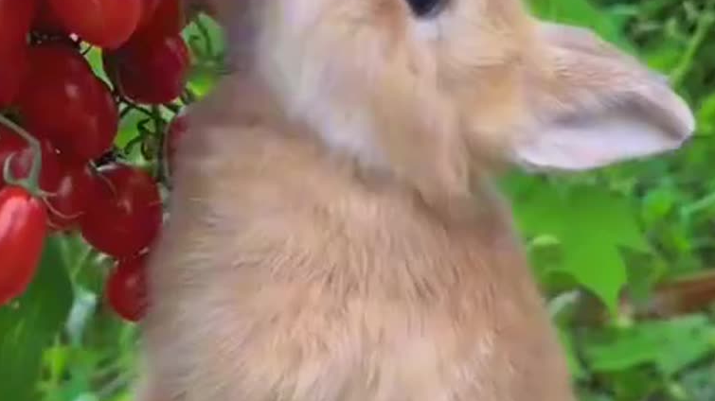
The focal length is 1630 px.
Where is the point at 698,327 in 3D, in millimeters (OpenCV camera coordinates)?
(265, 99, 1278)

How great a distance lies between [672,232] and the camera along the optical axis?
1477mm

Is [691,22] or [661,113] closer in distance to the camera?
[661,113]

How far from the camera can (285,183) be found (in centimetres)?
55

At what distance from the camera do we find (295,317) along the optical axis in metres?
0.54

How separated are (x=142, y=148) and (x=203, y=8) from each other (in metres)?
0.07

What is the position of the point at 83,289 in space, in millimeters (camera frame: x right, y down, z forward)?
(-173, 56, 1020)

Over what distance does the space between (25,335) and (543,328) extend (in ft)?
0.84

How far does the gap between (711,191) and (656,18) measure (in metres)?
0.60

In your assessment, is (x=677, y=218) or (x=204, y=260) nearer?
(x=204, y=260)

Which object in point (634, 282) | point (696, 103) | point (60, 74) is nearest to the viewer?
point (60, 74)

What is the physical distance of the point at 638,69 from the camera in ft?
2.07

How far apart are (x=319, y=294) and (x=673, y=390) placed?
0.85m

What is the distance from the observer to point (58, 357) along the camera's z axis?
120cm

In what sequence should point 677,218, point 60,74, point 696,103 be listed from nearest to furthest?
point 60,74 → point 677,218 → point 696,103

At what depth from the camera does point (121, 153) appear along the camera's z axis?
607 mm

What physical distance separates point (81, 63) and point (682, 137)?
23cm

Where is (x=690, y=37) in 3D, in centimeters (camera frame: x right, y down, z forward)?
(41, -20, 204)

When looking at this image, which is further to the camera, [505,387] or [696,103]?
[696,103]

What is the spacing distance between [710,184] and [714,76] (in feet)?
1.55

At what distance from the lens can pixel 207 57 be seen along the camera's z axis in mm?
606

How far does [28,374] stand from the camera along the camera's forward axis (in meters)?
0.74

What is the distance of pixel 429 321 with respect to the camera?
557mm
